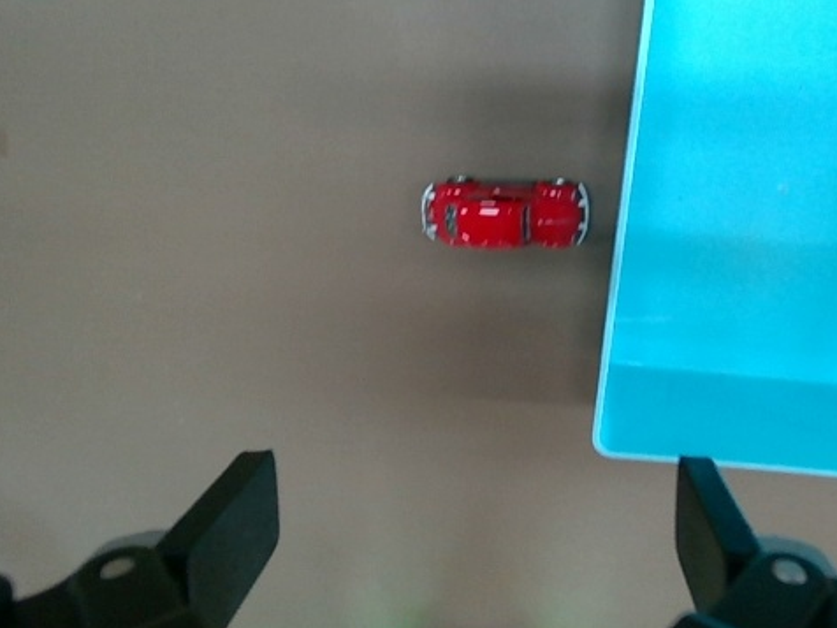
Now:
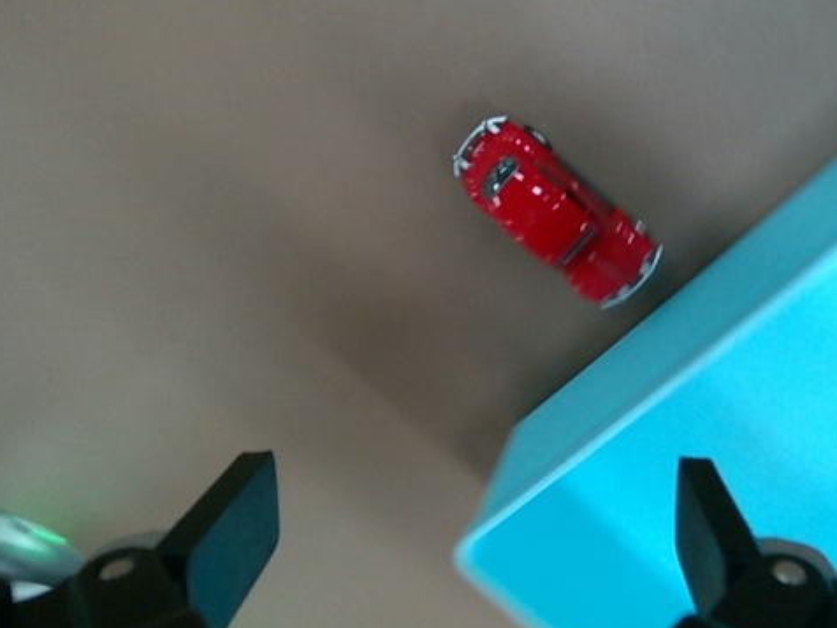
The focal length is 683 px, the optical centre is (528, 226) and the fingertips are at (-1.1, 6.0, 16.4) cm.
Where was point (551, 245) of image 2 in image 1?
[513, 235]
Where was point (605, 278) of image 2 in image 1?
[563, 227]
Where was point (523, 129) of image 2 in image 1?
[447, 182]
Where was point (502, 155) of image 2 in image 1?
[445, 207]
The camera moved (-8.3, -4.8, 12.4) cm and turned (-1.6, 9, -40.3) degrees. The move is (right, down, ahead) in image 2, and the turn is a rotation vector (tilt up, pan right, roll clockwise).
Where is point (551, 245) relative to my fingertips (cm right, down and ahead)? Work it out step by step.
In image 1: (513, 235)
Lens distortion: small
Corrected for the turn = (513, 235) rotated by (1.6, -9, 40.3) degrees = (417, 169)
Shift in x = 417 - 551 = -134 px
Pixels from centre = 417 - 528 = -111 px
Depth = (focal length · move right - pixels from centre · move ahead) / shift = (683 · (-8.3) - (-111) · 12.4) / (-134) = (-5668.9 - (-1376.4)) / (-134) = -4292.5 / (-134) = 32.0 cm
Right of the camera = (x - centre x) · depth / focal length = (551 - 528) · 32.0 / 683 = 1.1 cm
Down from the camera = (y - centre y) · depth / focal length = (245 - 226) · 32.0 / 683 = 0.9 cm
From the fingertips = (right, down, depth) - fingertips = (1.1, 0.9, 32.0) - (-1.1, 6.0, 16.4) = (2.2, -5.1, 15.6) cm
Between the fingers? no
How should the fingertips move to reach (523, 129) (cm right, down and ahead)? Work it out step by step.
In image 1: (447, 182)
Lens distortion: small
Corrected for the turn = (447, 182) rotated by (1.6, -9, 40.3) degrees = (400, 83)
Shift in x = 400 - 523 = -123 px
Pixels from centre = 400 - 528 = -128 px
Depth = (focal length · move right - pixels from centre · move ahead) / shift = (683 · (-8.3) - (-128) · 12.4) / (-123) = (-5668.9 - (-1587.2)) / (-123) = -4081.7 / (-123) = 33.2 cm
Right of the camera = (x - centre x) · depth / focal length = (523 - 528) · 33.2 / 683 = -0.2 cm
Down from the camera = (y - centre y) · depth / focal length = (129 - 226) · 33.2 / 683 = -4.7 cm
From the fingertips = (right, down, depth) - fingertips = (-0.2, -4.7, 33.2) - (-1.1, 6.0, 16.4) = (0.9, -10.7, 16.8) cm
Between the fingers? no
